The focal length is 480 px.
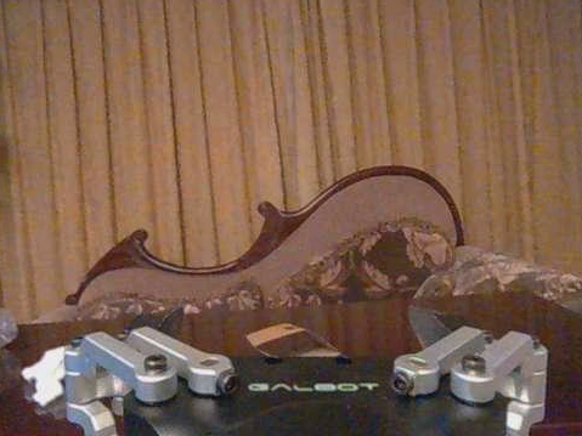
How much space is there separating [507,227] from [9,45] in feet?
9.470

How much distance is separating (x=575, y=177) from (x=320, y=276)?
65.50 inches

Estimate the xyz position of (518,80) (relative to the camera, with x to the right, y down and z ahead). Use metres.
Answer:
(1.193, -0.723, 2.507)

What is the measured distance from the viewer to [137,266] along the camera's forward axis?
203.0 cm

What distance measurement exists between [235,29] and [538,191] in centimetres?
183.2

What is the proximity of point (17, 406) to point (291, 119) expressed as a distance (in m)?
2.164

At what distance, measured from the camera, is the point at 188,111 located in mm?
2522

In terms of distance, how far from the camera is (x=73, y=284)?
259.3 centimetres

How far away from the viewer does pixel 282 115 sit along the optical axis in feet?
8.292

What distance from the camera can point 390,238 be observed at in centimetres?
175.5

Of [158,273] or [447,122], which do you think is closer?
[158,273]

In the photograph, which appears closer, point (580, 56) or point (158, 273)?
point (158, 273)

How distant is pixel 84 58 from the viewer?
8.228 ft

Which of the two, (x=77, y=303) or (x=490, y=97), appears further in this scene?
(x=490, y=97)

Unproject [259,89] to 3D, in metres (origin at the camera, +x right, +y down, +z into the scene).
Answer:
(-0.168, -0.683, 2.497)

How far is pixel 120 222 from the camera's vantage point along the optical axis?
2.570 metres

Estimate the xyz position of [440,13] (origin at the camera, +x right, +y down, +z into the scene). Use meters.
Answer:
(0.791, -1.084, 2.506)

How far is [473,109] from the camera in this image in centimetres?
252.9

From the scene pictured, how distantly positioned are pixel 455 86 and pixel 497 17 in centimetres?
42.8

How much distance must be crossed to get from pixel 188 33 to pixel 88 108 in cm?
68.3

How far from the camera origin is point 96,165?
8.344 feet
